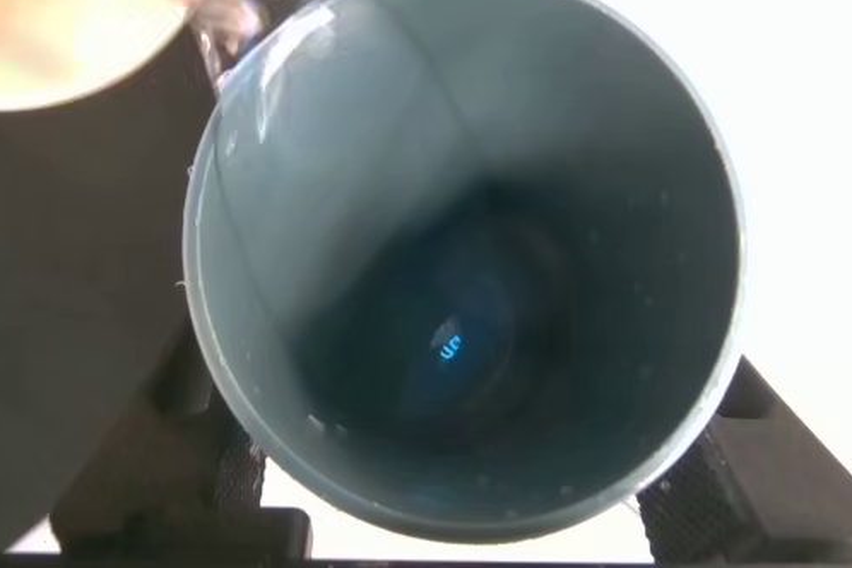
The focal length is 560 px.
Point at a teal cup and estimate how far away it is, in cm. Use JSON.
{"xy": [510, 98], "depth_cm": 9.8}
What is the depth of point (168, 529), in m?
0.07
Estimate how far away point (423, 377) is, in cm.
14.1
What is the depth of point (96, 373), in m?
0.26
